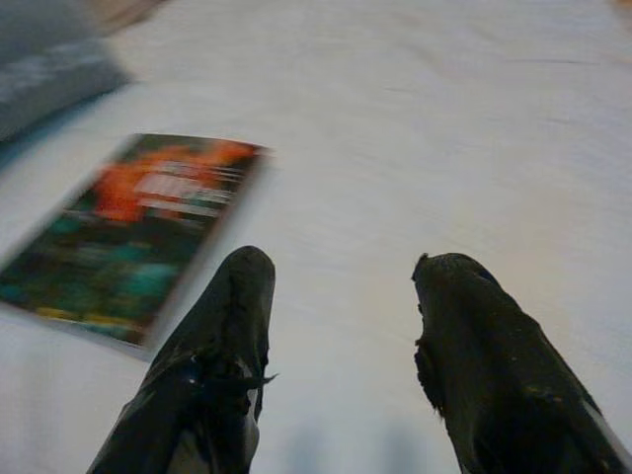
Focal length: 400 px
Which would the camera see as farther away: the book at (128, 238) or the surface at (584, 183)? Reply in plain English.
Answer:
the surface at (584, 183)
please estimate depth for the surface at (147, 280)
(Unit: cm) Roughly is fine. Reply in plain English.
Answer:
Approximately 29 cm.
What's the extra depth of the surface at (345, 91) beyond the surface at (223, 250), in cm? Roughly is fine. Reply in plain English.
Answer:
About 17 cm.
